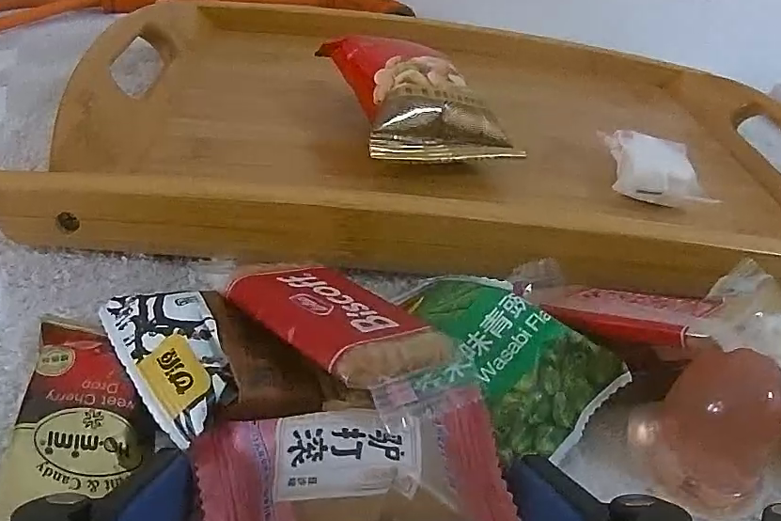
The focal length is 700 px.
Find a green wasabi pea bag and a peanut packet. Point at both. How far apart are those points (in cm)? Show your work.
Green wasabi pea bag: pixel (513, 362), depth ≈ 17.5 cm
Peanut packet: pixel (429, 108), depth ≈ 26.1 cm
Offset in the image plane ≈ 9.0 cm
Depth offset = 26.1 - 17.5 = 8.6 cm
Total distance = sqrt(offset in the image plane^2 + depth offset^2) = sqrt(9.0^2 + 8.6^2) = 12.4 cm
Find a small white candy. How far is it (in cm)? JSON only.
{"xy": [649, 165], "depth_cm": 27.4}
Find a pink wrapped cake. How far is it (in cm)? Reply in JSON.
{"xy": [353, 494], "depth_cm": 14.1}
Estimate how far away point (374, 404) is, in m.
0.153
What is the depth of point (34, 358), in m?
0.188
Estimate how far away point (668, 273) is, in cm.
23.1
